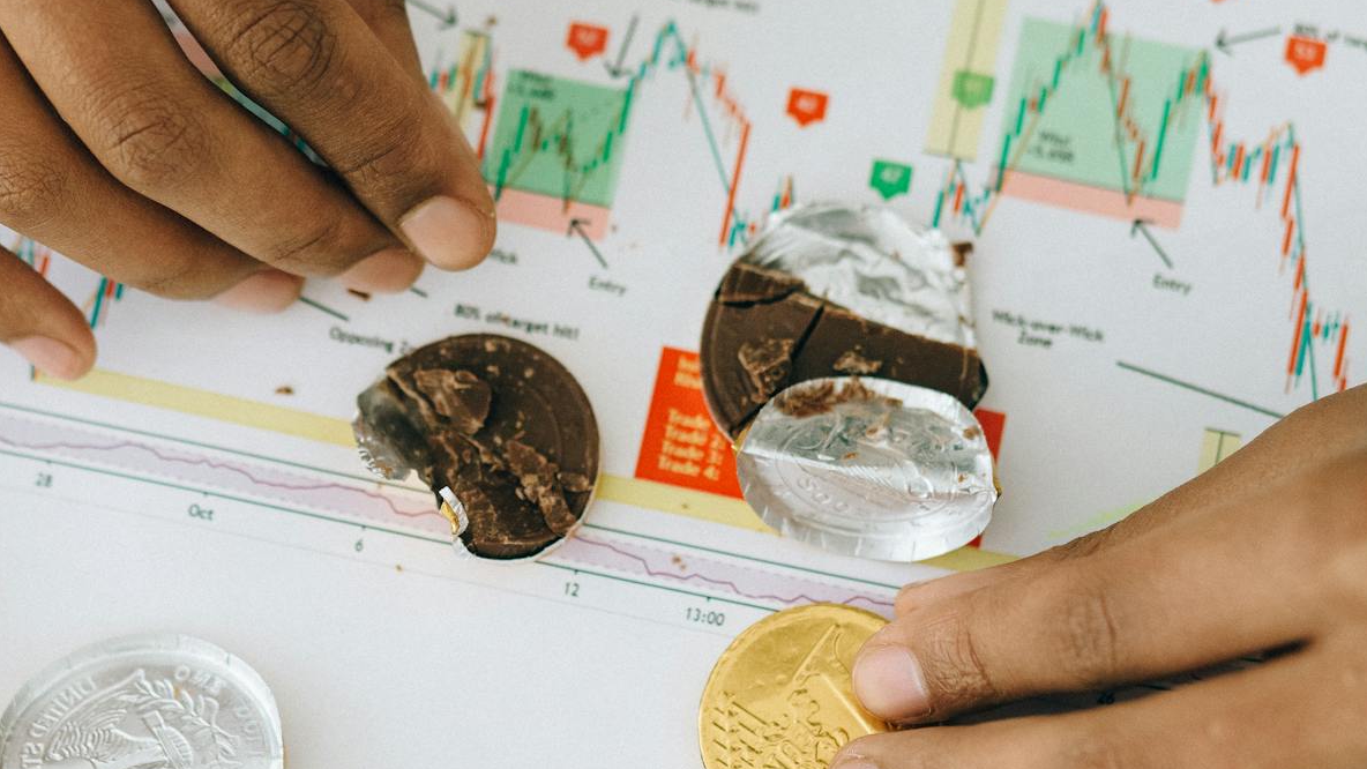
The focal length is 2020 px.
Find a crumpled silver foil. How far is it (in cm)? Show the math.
Location: (868, 468)
Endpoints: (739, 449), (996, 492)
Apparent span = √((996 - 739)² + (492 - 449)²) = 261 px
True span ≈ 4.2 cm
Depth = focal length · true span / apparent span = 2020 · 4.2 / 261 = 32.5 cm
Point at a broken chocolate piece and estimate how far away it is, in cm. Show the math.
Location: (487, 439)
Endpoints: (387, 370), (584, 507)
Apparent span = √((584 - 387)² + (507 - 370)²) = 240 px
True span ≈ 3.9 cm
Depth = focal length · true span / apparent span = 2020 · 3.9 / 240 = 32.8 cm
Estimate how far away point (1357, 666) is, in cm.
26.0
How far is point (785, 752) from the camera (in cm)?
31.9
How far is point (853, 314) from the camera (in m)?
0.335
